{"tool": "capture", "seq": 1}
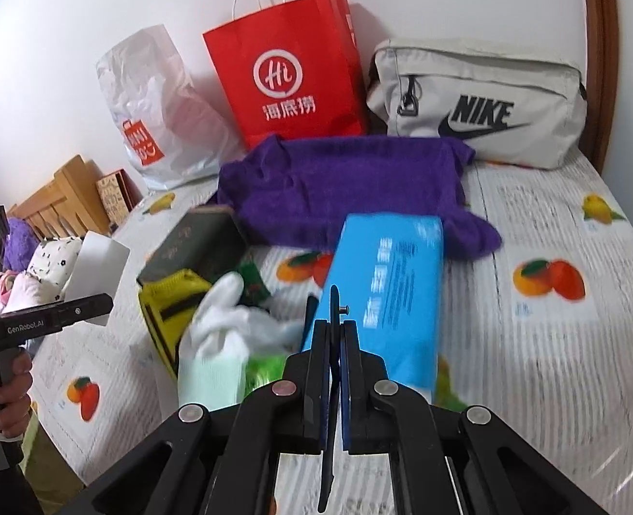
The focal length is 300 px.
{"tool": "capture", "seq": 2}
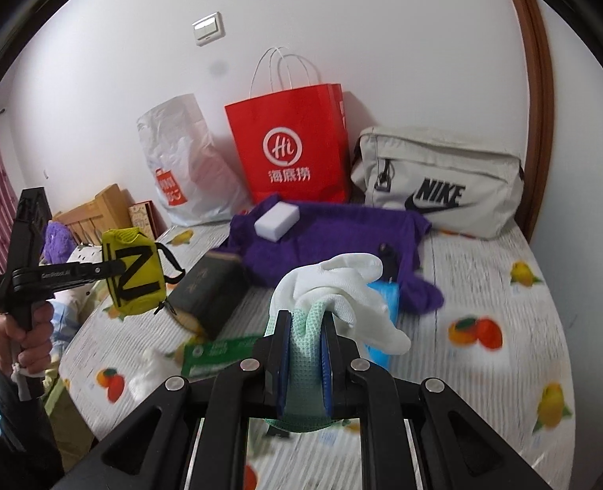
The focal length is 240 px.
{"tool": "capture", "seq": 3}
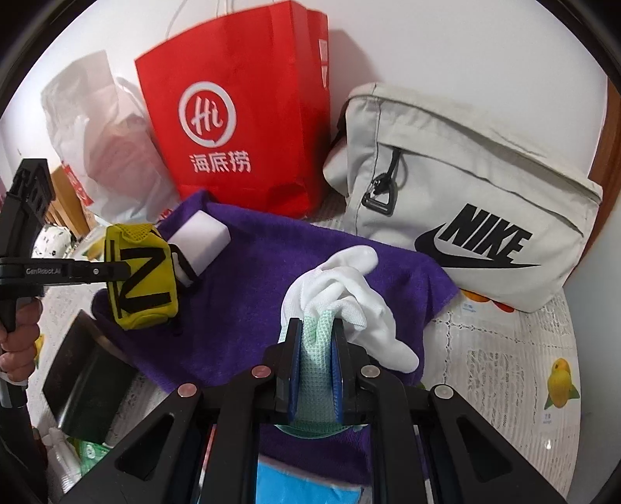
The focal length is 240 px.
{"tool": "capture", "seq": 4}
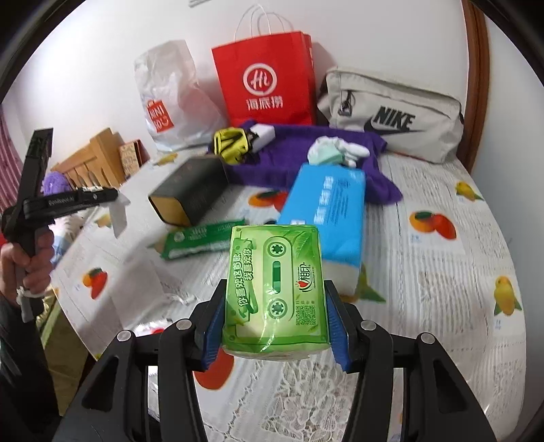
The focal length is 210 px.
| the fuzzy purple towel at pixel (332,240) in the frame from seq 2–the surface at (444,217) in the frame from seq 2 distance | 218 mm |
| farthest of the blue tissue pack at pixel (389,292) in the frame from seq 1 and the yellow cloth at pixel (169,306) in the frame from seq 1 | the yellow cloth |
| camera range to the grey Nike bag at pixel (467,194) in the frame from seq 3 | 173 mm |
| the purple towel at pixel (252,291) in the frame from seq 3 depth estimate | 242 mm |
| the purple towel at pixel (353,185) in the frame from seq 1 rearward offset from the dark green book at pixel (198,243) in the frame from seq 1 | 105 mm |
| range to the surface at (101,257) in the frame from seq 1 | 223 mm |
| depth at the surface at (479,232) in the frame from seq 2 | 371 mm |
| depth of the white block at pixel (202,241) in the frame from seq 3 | 243 mm |
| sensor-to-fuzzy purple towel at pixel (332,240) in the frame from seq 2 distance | 444 mm |
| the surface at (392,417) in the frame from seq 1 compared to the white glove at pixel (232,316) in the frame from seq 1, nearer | the surface at (392,417) in the frame from seq 1 |
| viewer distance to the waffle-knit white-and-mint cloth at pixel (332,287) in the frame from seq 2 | 130 mm |
